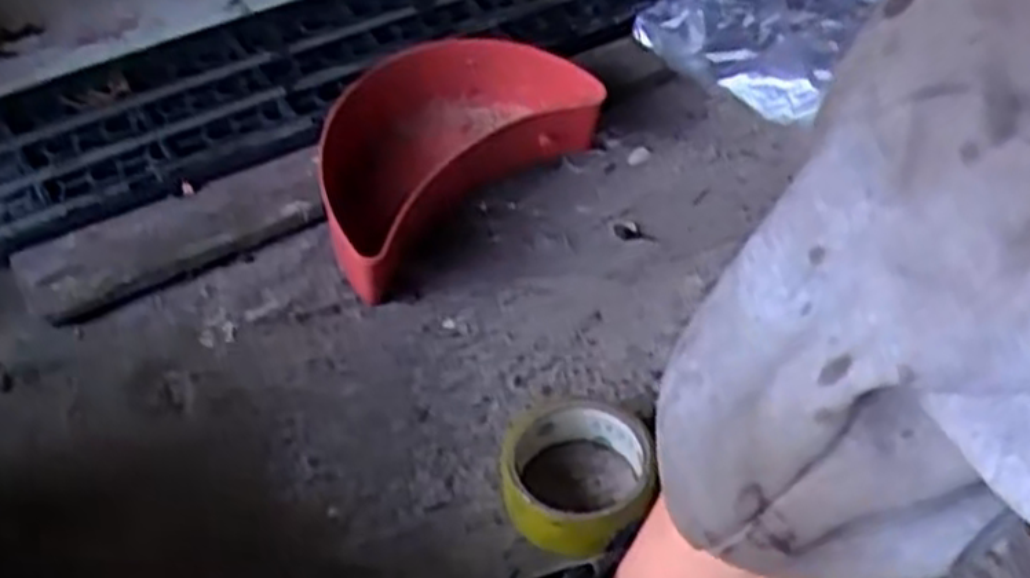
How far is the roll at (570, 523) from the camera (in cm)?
68.1
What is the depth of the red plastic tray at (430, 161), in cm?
83.3
